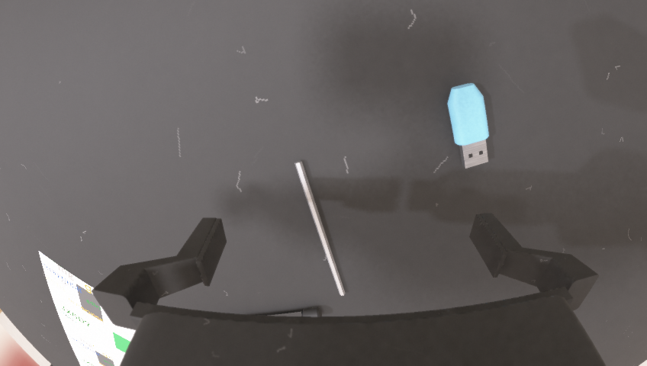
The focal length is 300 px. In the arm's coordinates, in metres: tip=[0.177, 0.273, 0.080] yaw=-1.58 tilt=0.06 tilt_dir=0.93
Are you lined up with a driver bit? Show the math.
Driver bit: pixel (319, 225)
Going straight down, the gripper lands at: (349, 186)
Offset right in the picture ≈ -0.015 m
Offset up in the picture ≈ -0.019 m
Picture right, in the arm's axes = (cos(yaw), sin(yaw)) = (cos(-1.58), sin(-1.58)) = (-0.009, -1.000)
Picture up, in the arm's axes = (-sin(yaw), cos(yaw)) = (1.000, -0.009)
Move = offset right · picture right + offset up · picture up = -0.015 · (-0.009, -1.000) + (-0.019) · (1.000, -0.009) = (-0.019, 0.015) m
Goal = tip + move = (0.177, 0.273) + (-0.019, 0.015) = (0.158, 0.288) m
Distance to move = √((-0.019)² + 0.015²) = 0.024 m
Lined up (within 0.02 m)? 0.024 ≥ 0.02, so no
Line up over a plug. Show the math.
Plug: pixel (469, 123)
Going straight down, the gripper lands at: (349, 186)
Offset right in the picture ≈ 0.050 m
Offset up in the picture ≈ 0.034 m
Picture right, in the arm's axes = (cos(yaw), sin(yaw)) = (cos(-1.58), sin(-1.58)) = (-0.009, -1.000)
Picture up, in the arm's axes = (-sin(yaw), cos(yaw)) = (1.000, -0.009)
Move = offset right · picture right + offset up · picture up = 0.050 · (-0.009, -1.000) + 0.034 · (1.000, -0.009) = (0.034, -0.050) m
Goal = tip + move = (0.177, 0.273) + (0.034, -0.050) = (0.211, 0.223) m
Distance to move = √(0.034² + (-0.050)²) = 0.060 m
Lined up to begin with (within 0.02 m)? 0.060 ≥ 0.02, so no
